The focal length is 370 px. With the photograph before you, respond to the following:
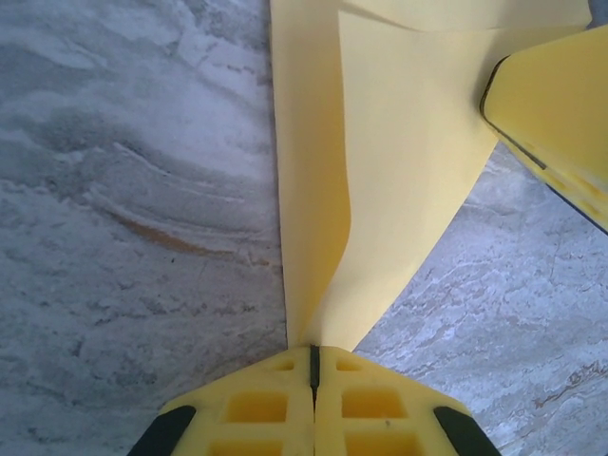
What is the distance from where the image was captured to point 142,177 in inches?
2.51

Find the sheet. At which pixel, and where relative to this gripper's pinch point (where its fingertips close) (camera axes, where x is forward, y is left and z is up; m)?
(379, 172), offset (-0.008, -0.015, 0.048)

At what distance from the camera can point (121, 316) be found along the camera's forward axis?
6.9cm

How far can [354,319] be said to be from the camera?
96 millimetres

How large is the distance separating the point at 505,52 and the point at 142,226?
9.6cm

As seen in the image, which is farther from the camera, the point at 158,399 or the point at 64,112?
the point at 158,399

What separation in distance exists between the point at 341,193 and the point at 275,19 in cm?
3.6

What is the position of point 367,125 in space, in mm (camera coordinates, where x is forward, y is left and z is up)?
(80, -13, 22)

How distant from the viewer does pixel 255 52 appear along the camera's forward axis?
67 millimetres

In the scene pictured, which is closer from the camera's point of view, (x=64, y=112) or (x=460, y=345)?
(x=64, y=112)

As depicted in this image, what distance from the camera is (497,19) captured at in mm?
91

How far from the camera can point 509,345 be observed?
140mm

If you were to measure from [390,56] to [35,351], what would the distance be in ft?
0.288

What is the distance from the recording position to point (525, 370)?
0.152m

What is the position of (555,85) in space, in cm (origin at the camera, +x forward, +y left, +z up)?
(7.8, -5.2, 3.0)

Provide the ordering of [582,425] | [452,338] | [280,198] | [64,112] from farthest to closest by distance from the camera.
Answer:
[582,425] > [452,338] > [280,198] > [64,112]

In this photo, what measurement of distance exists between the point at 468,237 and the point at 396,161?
4.1 cm

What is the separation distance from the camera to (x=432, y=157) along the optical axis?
0.297 feet
